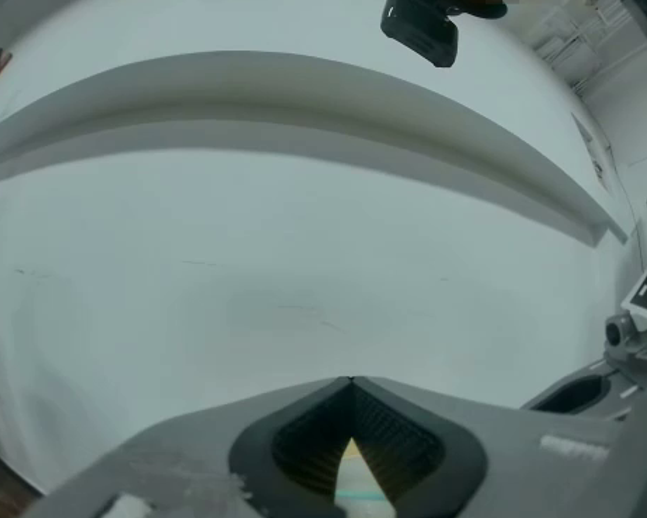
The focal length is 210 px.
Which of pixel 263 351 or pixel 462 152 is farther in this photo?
pixel 462 152

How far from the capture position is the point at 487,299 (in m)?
0.490

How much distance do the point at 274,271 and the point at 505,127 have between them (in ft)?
2.334

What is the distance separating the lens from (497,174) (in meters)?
0.568

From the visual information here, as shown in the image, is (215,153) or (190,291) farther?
(215,153)

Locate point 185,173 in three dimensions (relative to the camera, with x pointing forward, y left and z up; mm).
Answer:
(411, 303, 188)

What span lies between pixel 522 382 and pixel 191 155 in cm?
118.9

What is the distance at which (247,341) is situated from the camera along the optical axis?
0.385m

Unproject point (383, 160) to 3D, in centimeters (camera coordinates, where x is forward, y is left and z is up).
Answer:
(49.0, -14.7, 24.8)

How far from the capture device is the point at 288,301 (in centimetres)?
40.9

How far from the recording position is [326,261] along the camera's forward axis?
432 millimetres

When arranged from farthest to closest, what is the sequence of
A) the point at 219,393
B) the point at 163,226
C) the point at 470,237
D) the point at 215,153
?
the point at 470,237 > the point at 215,153 > the point at 163,226 > the point at 219,393

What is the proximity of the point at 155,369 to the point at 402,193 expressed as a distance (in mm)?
676

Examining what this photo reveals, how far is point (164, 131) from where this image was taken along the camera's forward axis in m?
0.414

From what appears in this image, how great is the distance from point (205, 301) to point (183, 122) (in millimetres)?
431

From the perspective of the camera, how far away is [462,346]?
0.458 m

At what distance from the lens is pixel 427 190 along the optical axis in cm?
50.0

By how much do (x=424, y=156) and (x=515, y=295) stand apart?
52.1 centimetres

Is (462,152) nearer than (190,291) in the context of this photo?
No

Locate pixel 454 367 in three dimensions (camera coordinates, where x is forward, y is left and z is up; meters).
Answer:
(0.446, -0.331, -0.278)

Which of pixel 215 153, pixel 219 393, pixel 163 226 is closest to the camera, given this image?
pixel 219 393

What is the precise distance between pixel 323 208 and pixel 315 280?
15.3cm

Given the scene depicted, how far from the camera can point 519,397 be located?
1.562 feet
